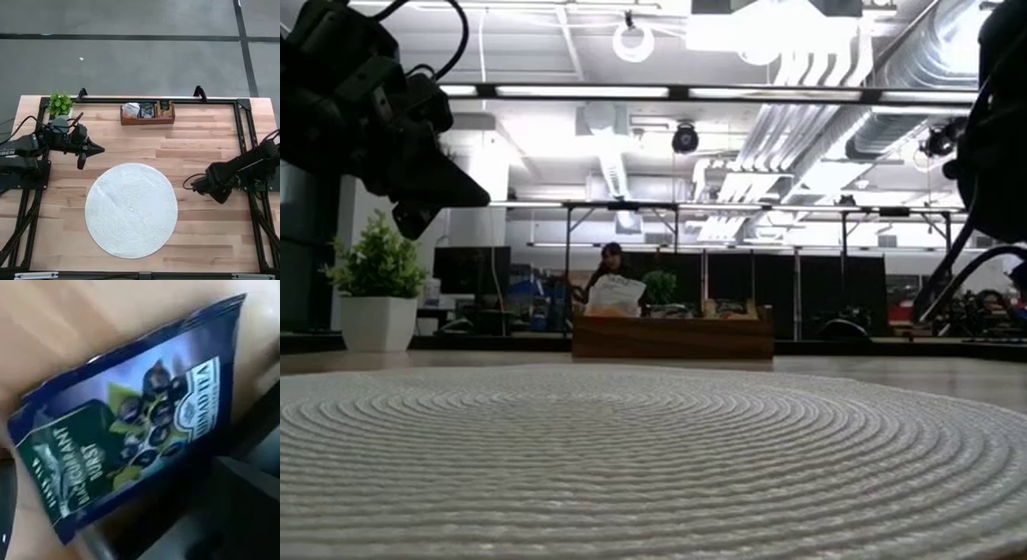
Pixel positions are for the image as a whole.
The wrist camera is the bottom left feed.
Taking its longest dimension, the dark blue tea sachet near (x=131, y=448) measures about 6.5cm.
